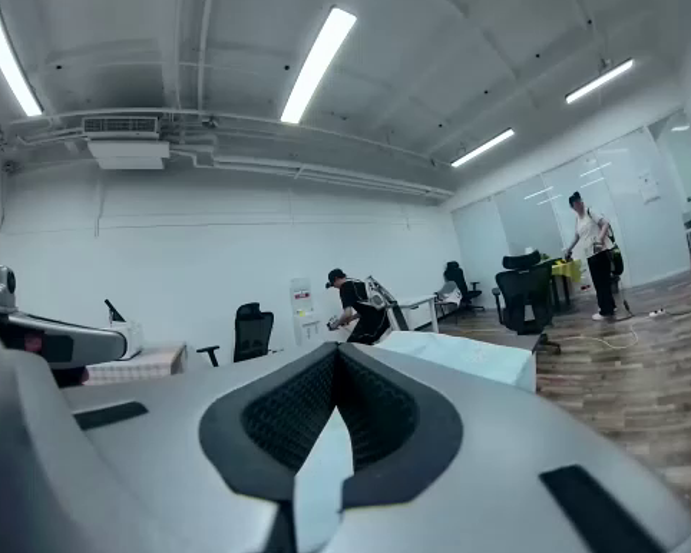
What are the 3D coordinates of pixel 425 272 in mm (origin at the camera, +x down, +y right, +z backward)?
(-46, 1580, -4199)

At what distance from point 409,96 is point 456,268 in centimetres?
356.5

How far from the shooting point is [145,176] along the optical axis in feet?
6.384

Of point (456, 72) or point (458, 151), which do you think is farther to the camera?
point (458, 151)

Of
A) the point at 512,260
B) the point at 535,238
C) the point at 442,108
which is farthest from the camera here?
the point at 535,238

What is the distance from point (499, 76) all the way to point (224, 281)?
494.0cm

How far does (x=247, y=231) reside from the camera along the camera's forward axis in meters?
2.626

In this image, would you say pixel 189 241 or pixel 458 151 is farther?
pixel 458 151

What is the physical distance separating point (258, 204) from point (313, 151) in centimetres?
121.5

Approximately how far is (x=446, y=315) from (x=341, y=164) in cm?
364.6

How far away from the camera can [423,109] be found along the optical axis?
283.1 centimetres

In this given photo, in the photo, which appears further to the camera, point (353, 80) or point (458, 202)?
point (458, 202)

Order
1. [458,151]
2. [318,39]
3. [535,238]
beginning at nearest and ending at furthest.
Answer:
[318,39], [535,238], [458,151]

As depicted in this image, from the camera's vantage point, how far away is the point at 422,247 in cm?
427.8

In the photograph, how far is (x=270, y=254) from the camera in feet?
9.016

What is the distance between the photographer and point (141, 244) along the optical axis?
1920mm

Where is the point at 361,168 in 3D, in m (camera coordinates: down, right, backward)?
(-1.863, 0.295, -3.436)

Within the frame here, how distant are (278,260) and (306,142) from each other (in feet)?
5.674

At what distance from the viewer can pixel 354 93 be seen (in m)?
2.377

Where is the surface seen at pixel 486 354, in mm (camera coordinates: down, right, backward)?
(322, 549, -767)

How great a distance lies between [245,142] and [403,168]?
3.035 m

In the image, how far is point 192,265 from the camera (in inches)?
88.14

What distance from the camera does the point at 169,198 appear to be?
83.68 inches
